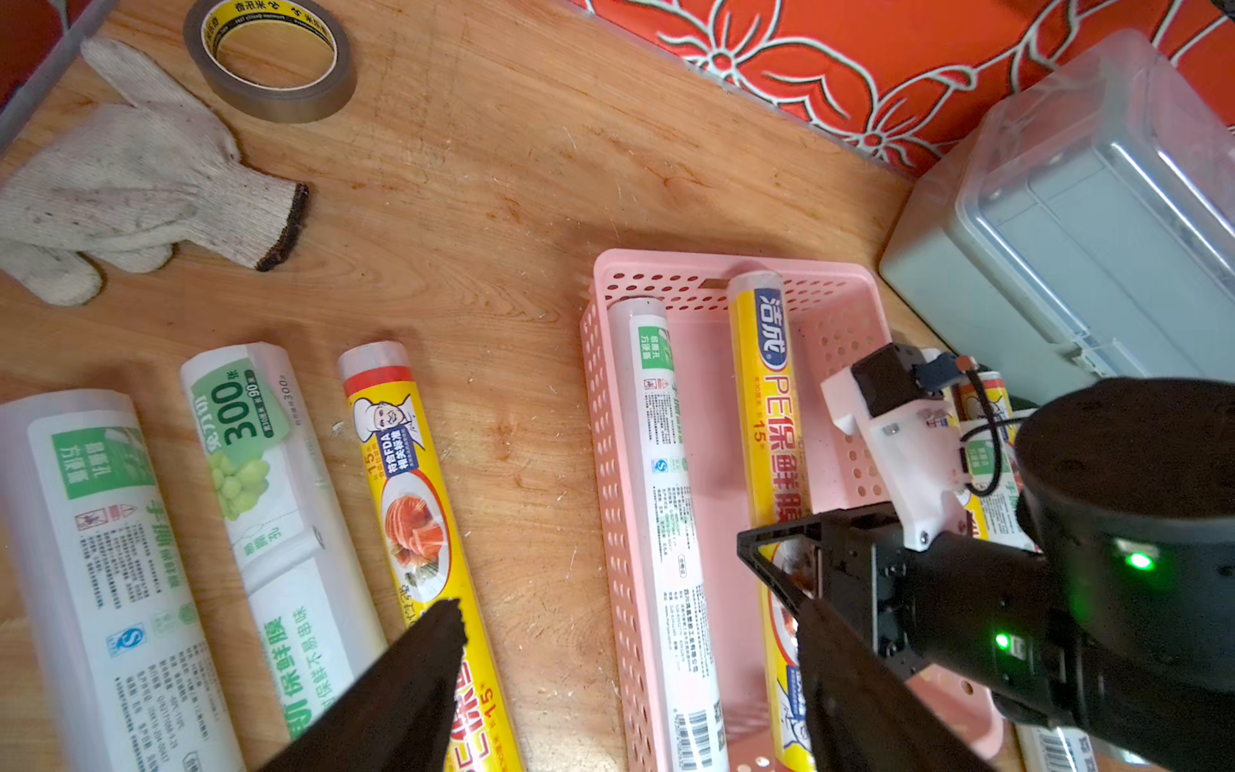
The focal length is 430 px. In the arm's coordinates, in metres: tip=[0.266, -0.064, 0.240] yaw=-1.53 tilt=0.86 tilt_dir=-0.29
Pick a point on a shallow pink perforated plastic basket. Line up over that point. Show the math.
Shallow pink perforated plastic basket: at (838, 323)
Where the gripper would land: (506, 561)
Gap right in the picture ≈ 0.278 m
Gap up in the picture ≈ 0.187 m
Picture right, in the arm's axes = (cos(yaw), sin(yaw)) = (cos(-1.53), sin(-1.53)) = (0.041, -0.999)
Picture up, in the arm's axes = (-sin(yaw), cos(yaw)) = (0.999, 0.041)
Move = gap right × picture right + gap up × picture up = 0.278 × (0.041, -0.999) + 0.187 × (0.999, 0.041) = (0.198, -0.270) m
Goal = tip + move = (0.266, -0.064) + (0.198, -0.270) = (0.464, -0.334) m
Distance to move = √(0.198² + (-0.270)²) = 0.335 m
Lined up before moving (within 0.02 m)? 0.335 ≥ 0.02, so no
